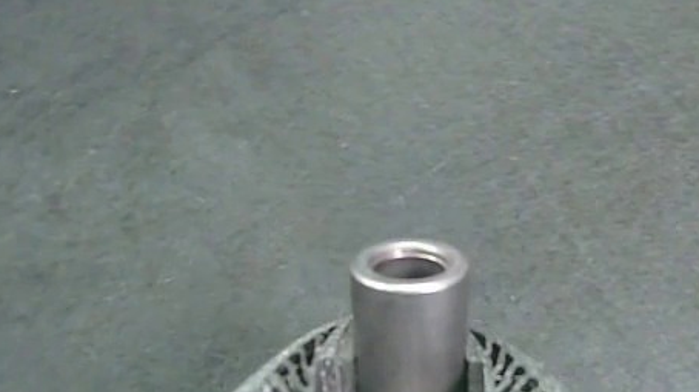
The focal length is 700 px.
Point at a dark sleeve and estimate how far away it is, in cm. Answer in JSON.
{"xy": [410, 312], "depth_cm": 11.1}
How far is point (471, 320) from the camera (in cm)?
19.7
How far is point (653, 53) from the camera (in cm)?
22.3
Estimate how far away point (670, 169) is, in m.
0.212
